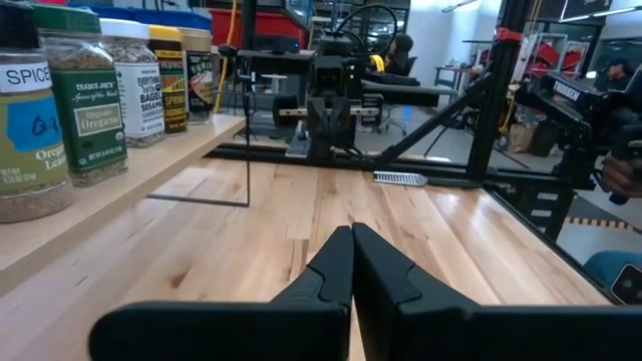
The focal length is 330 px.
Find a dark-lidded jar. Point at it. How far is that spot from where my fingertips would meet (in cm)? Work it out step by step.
Where the fingertips would meet: pixel (353, 240), depth ≈ 11.0 cm
Dark-lidded jar: pixel (36, 187), depth ≈ 17.0 cm
Ahead = object depth - fingertip depth = 17.0 - 11.0 = 6.0 cm
Right of the fingertips ≈ -16.2 cm
Down from the fingertips ≈ -1.7 cm
Straight-line distance = √(ahead² + right² + down²) = √(6.0² + (-16.2)² + (-1.7)²) = 17.4 cm
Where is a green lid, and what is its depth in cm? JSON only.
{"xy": [56, 18], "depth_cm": 18.4}
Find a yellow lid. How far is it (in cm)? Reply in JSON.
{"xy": [162, 33], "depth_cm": 31.2}
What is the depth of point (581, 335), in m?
0.035
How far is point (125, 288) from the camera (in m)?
0.339
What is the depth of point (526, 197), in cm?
77.4
